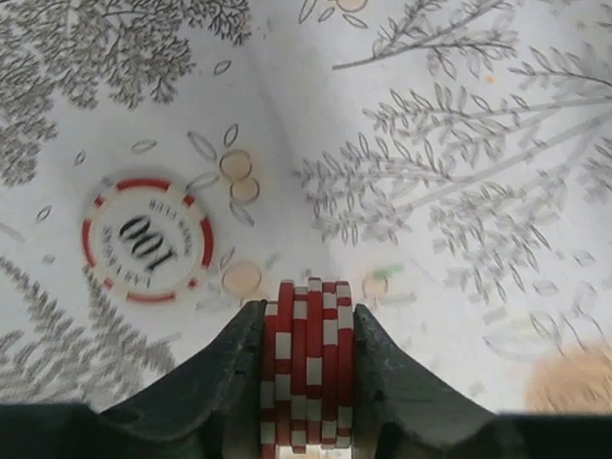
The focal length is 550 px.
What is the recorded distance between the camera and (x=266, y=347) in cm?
11.9

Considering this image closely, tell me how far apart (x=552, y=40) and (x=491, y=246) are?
6.4 cm

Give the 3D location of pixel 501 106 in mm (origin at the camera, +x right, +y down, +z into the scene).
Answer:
(59, -37, 164)

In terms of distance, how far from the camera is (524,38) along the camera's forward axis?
0.521 ft

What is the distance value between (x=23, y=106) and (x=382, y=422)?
0.463ft

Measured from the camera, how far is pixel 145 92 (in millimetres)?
160

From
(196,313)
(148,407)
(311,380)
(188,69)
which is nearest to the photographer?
(148,407)

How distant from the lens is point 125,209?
0.167m

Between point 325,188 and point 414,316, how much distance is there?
5.3 centimetres

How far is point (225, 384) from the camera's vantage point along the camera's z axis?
8.9 cm

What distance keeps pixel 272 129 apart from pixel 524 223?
0.278ft

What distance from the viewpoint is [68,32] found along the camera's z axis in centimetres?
15.5

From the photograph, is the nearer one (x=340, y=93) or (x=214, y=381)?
(x=214, y=381)

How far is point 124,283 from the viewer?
0.573 ft

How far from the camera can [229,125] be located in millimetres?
163

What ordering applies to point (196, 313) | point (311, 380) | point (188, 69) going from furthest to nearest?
point (196, 313) > point (188, 69) > point (311, 380)

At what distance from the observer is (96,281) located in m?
0.175

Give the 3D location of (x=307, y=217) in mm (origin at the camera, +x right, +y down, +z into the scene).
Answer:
(0, -3, 172)

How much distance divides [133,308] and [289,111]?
0.081 m

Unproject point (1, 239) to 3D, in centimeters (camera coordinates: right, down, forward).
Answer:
(-9.4, 0.3, 17.1)

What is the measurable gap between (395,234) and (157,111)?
8.1 cm
